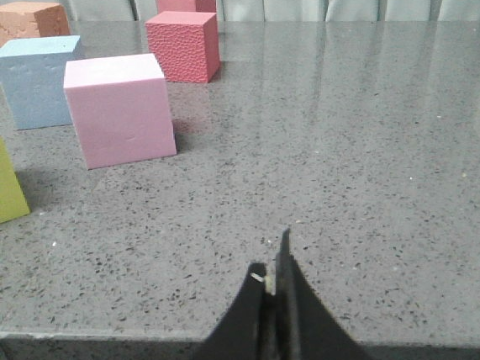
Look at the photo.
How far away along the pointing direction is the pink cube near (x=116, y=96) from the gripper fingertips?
17.5 cm
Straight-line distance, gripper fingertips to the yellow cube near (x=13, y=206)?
19.4 cm
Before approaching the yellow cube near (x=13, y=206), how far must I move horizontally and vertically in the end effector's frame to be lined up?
left 14.9 cm; down 2.8 cm
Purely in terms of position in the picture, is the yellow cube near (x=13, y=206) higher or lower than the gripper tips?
higher
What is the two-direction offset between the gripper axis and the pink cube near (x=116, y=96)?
left 10.2 cm; up 2.6 cm
